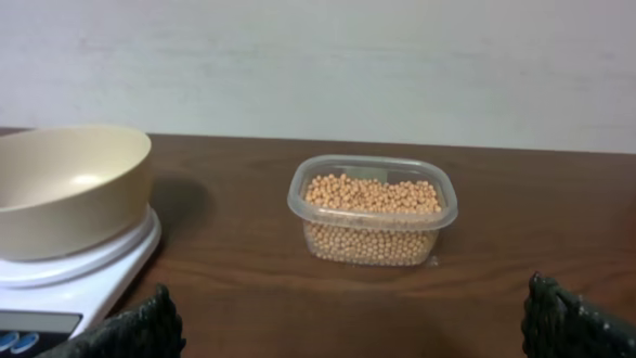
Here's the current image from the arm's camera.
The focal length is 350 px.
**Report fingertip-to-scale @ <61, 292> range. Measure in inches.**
11.8 inches

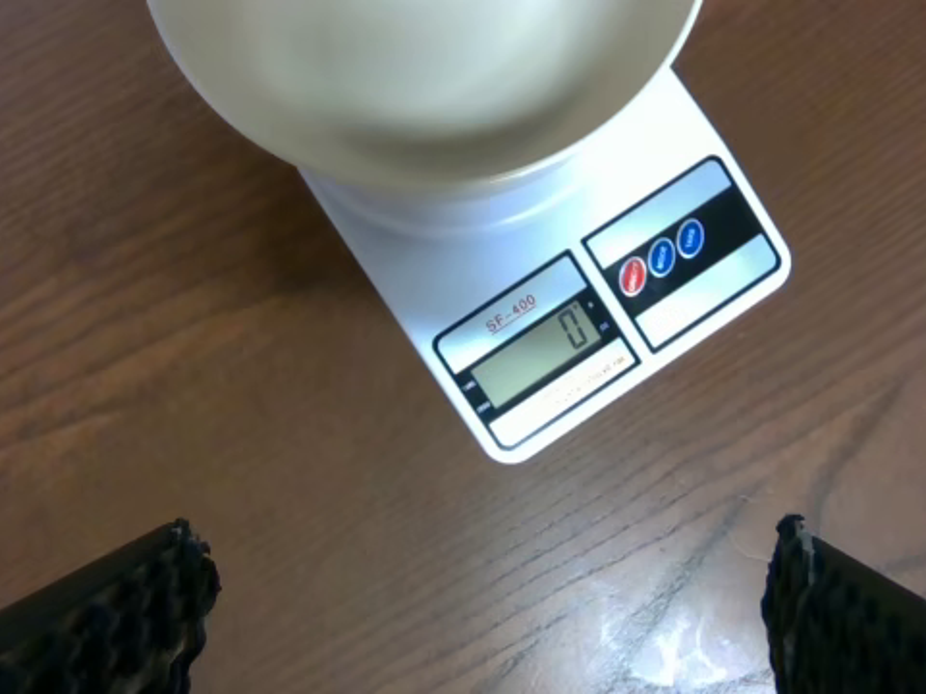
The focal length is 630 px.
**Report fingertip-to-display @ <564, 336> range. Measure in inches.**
6.6 inches

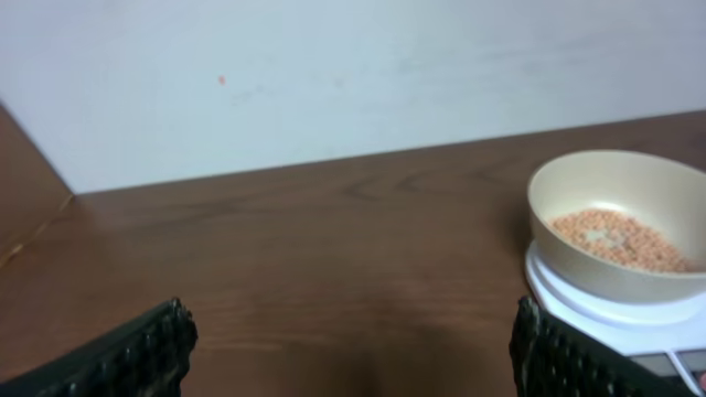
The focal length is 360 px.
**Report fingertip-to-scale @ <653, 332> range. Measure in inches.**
13.1 inches

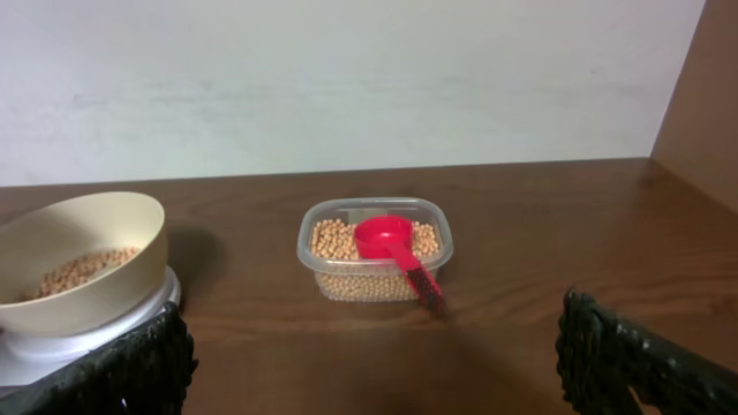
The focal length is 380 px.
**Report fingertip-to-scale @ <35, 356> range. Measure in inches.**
15.1 inches

